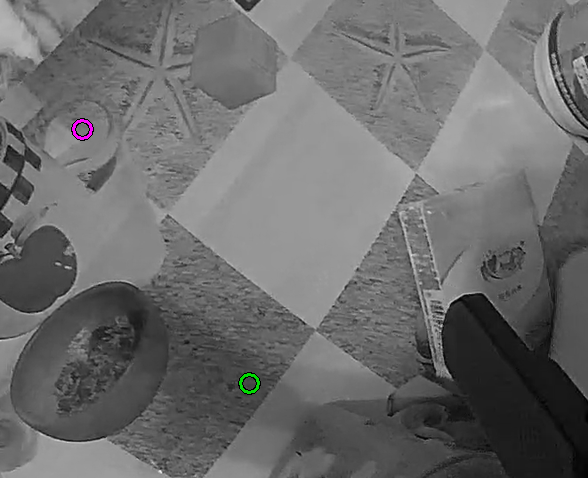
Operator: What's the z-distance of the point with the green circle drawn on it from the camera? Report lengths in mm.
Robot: 174 millimetres
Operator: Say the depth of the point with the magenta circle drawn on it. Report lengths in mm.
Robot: 148 millimetres
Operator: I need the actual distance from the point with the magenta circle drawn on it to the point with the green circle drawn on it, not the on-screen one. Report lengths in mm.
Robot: 96 millimetres
